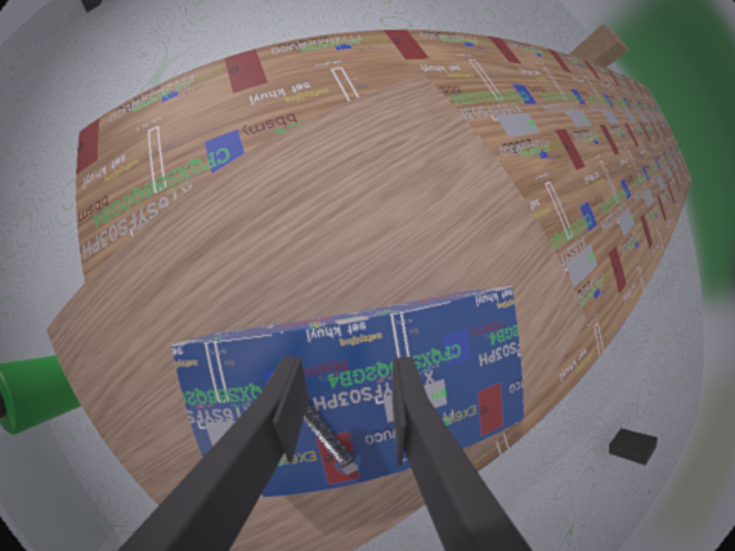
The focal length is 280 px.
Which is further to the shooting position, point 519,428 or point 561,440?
point 561,440

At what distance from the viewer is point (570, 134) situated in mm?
315

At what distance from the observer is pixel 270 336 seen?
12.9 cm

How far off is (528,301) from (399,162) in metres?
0.19

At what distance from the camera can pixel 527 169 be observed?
0.905ft

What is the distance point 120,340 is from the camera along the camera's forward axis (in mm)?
167

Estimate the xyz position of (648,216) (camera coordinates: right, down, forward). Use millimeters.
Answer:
(593, -115, 364)

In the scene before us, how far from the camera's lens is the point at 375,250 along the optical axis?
22.3cm

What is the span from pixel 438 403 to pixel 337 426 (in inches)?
2.25

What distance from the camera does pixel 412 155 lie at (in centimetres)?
24.1

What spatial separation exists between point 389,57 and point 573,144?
0.30 meters

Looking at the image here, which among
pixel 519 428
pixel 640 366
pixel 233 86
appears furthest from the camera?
pixel 640 366

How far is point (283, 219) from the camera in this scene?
210mm

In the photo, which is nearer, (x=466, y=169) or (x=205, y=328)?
(x=205, y=328)

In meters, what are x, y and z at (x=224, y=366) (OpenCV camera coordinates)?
(-0.071, 0.046, 0.122)

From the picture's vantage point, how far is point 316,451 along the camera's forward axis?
0.13m

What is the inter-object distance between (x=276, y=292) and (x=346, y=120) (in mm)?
167
